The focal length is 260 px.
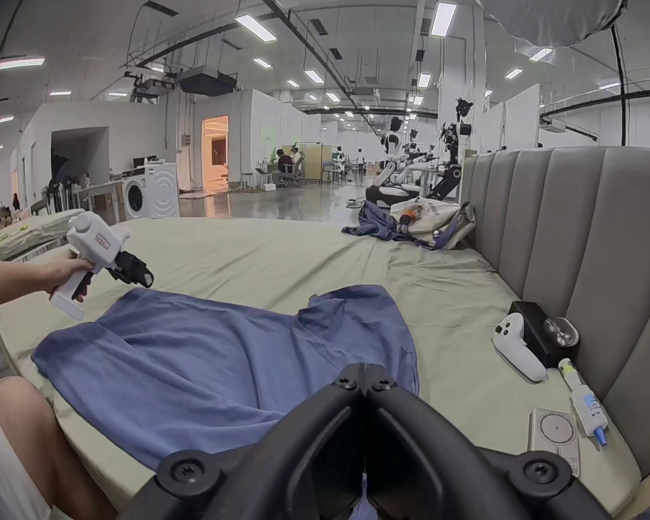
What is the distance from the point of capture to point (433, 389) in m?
0.281

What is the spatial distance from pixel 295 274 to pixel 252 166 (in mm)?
6914

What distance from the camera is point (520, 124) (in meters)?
1.959

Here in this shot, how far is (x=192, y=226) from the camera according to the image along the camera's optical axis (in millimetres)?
1137

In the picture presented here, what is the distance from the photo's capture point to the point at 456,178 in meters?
2.292

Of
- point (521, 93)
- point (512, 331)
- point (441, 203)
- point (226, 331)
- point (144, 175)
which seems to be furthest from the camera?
point (144, 175)

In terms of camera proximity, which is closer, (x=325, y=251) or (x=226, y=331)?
(x=226, y=331)

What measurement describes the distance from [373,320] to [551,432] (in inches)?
12.29

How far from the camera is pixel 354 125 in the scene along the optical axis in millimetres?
6802

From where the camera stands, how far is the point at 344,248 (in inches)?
31.96

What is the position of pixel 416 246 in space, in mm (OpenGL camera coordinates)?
(312, 48, -841)

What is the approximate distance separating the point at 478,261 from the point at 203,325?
27.97 inches

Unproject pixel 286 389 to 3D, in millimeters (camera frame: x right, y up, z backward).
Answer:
(-51, -159, -293)

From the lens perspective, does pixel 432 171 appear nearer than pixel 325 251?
No

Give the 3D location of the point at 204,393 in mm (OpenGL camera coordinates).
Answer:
(-154, -162, -272)

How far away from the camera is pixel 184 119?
645.1cm

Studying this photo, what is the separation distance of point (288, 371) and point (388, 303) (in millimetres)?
216

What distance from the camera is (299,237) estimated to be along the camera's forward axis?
940mm

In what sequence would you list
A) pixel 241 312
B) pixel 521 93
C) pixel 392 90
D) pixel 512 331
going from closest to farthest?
1. pixel 512 331
2. pixel 241 312
3. pixel 521 93
4. pixel 392 90

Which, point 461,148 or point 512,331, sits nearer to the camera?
point 512,331

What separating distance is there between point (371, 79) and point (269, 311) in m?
8.425

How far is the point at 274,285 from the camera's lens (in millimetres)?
576

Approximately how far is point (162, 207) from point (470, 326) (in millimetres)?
3575
